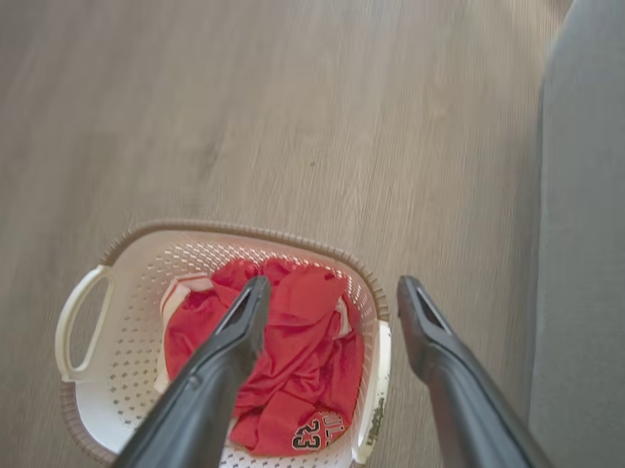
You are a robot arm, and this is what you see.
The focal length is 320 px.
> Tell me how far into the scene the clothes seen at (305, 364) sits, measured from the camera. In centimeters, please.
37.0 cm
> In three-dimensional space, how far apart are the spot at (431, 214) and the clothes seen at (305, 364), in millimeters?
264 mm
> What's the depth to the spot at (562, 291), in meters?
0.260 m
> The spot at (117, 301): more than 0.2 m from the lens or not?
Yes
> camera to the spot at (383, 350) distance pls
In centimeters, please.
27.0 cm
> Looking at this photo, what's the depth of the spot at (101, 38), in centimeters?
68.3 cm
